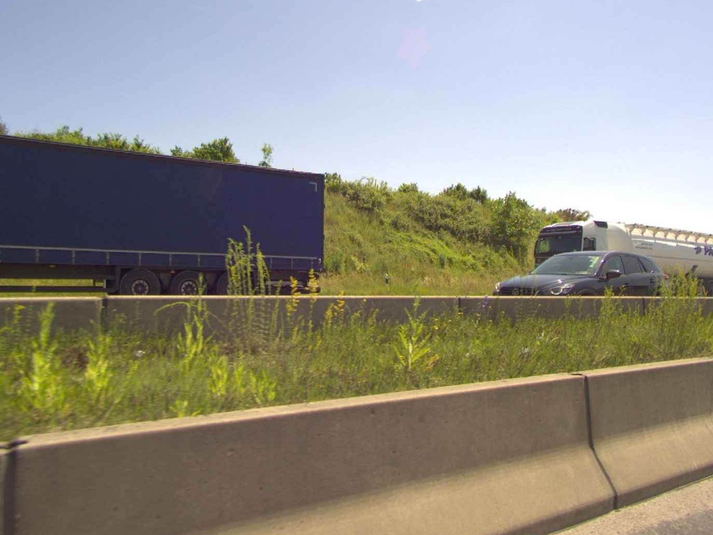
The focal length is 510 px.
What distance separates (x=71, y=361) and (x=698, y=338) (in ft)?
18.3

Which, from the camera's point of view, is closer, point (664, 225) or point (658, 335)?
point (658, 335)

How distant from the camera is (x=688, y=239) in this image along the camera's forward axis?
2888 centimetres

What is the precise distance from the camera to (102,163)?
41.2ft

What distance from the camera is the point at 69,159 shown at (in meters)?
12.1

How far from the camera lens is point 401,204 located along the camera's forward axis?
4162 cm

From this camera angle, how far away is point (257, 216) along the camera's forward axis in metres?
14.9

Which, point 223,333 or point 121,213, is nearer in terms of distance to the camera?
point 223,333

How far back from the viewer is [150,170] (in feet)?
43.5

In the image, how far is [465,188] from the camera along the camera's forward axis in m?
50.7

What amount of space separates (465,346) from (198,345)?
2.19 metres

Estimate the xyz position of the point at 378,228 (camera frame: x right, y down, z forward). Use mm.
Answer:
(1497, -2698, 36952)

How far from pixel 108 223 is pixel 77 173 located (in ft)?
4.47

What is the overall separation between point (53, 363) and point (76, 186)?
36.2 ft

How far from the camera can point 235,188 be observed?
1456 cm

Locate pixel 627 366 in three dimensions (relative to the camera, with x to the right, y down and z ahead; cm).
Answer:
(207, 73, 407)

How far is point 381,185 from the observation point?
4217cm

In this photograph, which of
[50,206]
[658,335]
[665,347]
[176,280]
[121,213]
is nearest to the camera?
[665,347]

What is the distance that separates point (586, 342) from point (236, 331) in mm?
3158

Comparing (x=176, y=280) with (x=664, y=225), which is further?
(x=664, y=225)

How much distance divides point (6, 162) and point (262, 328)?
36.9 feet

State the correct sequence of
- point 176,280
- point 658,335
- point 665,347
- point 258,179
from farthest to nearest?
1. point 258,179
2. point 176,280
3. point 658,335
4. point 665,347

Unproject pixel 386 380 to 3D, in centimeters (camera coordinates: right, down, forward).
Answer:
(17, 66, 310)
